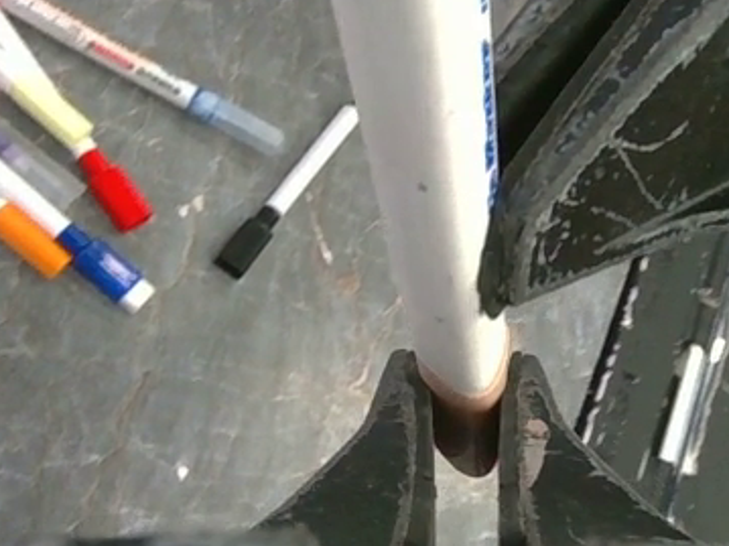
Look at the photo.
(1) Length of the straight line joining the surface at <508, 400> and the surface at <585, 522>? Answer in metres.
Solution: Straight line: 0.039 metres.
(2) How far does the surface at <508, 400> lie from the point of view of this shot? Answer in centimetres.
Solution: Around 11.5 centimetres.
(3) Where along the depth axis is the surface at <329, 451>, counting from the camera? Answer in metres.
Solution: It's roughly 0.377 metres from the lens.
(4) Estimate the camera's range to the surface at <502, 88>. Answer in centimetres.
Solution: Maybe 9.3 centimetres.
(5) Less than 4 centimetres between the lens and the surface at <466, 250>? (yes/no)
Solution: no
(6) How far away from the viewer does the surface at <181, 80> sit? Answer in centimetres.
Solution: Maybe 38.6 centimetres.
